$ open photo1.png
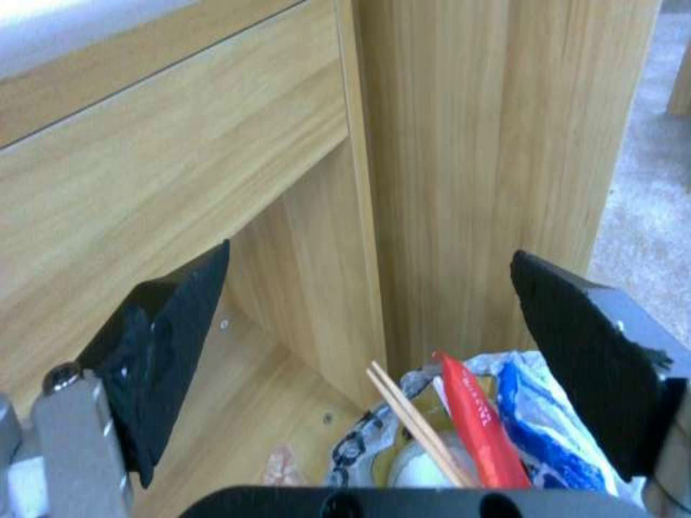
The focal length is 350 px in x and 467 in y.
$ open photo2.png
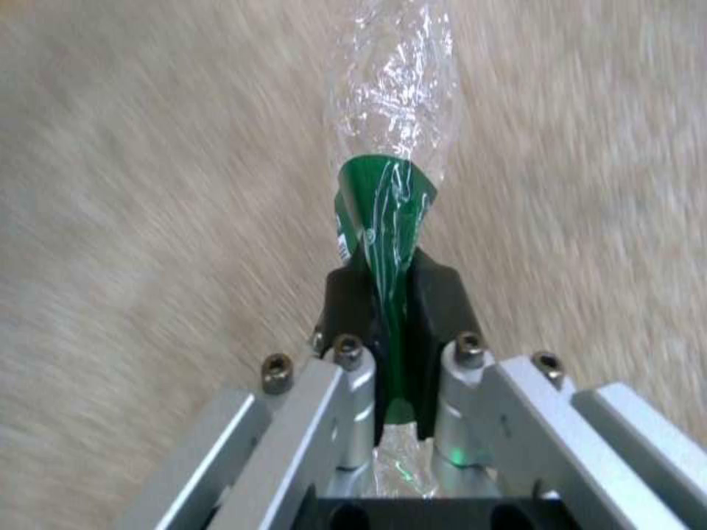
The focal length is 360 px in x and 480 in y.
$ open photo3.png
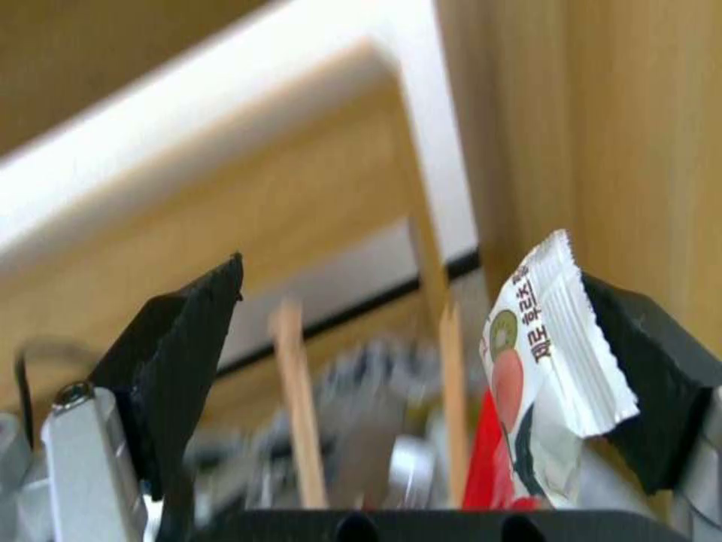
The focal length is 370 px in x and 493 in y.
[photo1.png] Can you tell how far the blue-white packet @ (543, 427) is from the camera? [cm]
It's 23.7 cm away.

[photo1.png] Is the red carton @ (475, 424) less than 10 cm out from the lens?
no

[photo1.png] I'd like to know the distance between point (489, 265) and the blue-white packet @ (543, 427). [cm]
Somewhere around 14.7 cm.

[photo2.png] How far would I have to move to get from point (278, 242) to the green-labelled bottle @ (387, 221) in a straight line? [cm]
Somewhere around 12.9 cm.

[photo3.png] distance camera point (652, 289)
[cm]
Point (652, 289) sits about 19.0 cm away.

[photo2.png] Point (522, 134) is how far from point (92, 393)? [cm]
Roughly 30.1 cm in a straight line.

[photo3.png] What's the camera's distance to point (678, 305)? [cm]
Point (678, 305) sits about 17.9 cm away.

